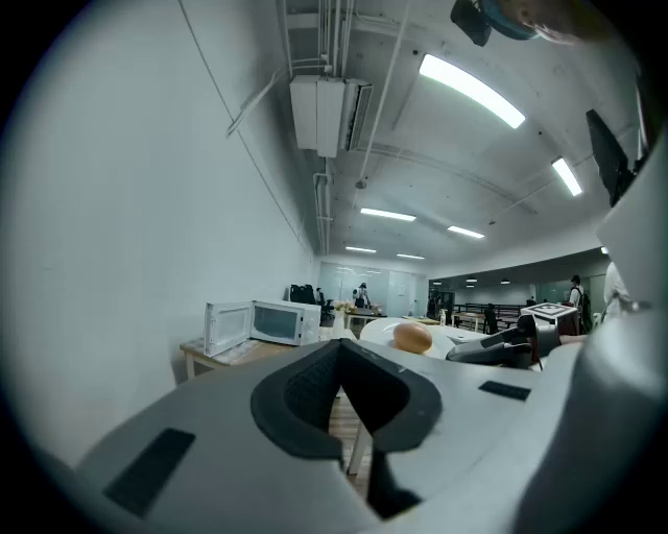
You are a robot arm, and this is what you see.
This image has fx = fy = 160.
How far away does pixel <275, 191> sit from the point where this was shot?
173.9 cm.
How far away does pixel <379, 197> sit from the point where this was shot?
381.1 cm.
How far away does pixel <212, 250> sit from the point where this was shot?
88.5 cm.
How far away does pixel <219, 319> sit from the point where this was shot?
60.5 cm.
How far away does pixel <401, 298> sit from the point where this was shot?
553.9 cm.
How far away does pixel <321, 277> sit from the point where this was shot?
591.1 cm.
